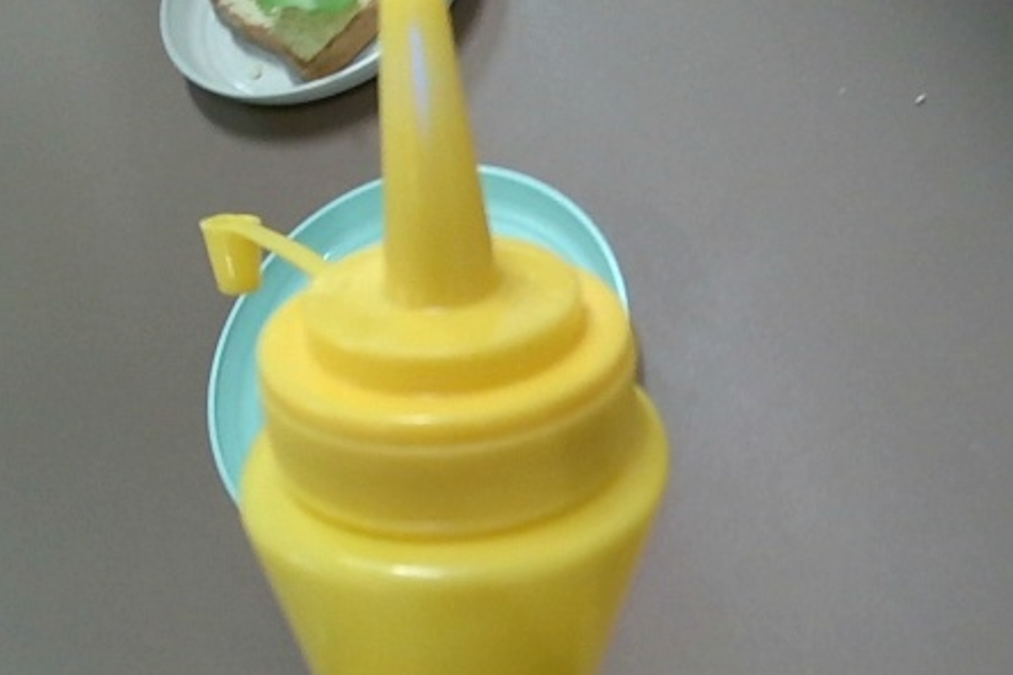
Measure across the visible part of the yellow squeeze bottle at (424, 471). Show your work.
Physical span ≈ 3.8 cm
Endpoints: (254, 543), (635, 383)
Span in the image = sqrt((635 - 254)^2 + (543 - 383)^2) = 413 px
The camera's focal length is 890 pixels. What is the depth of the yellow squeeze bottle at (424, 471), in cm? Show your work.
Distance from the camera = focal length * physical span / span in the image = 890 * 3.8 / 413 = 8.2 cm
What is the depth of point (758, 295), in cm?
39.0
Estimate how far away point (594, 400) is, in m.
0.078
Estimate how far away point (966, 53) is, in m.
0.414
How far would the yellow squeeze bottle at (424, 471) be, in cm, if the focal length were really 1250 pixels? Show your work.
Distance from the camera = focal length * physical span / span in the image = 1250 * 3.8 / 413 = 11.5 cm
